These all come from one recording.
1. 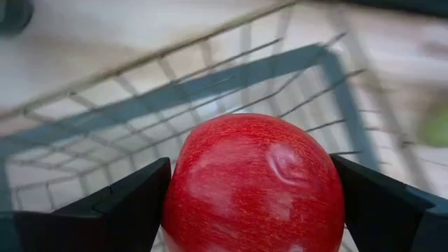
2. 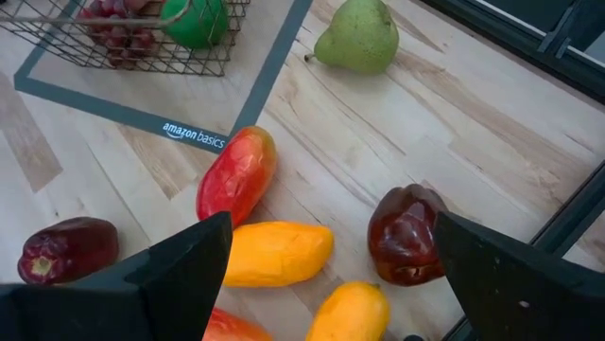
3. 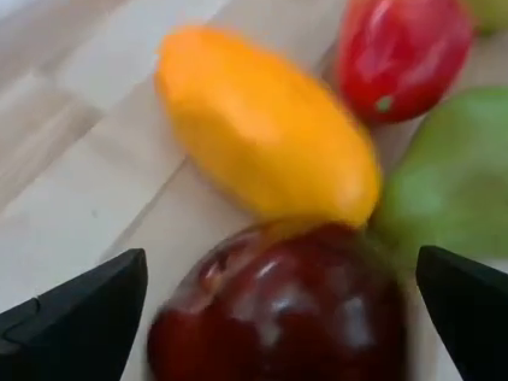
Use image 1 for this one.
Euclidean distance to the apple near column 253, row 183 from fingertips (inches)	1.4
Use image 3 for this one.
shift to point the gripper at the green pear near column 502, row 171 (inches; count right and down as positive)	3.0, -0.8
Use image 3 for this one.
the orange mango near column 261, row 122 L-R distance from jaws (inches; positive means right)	-0.2
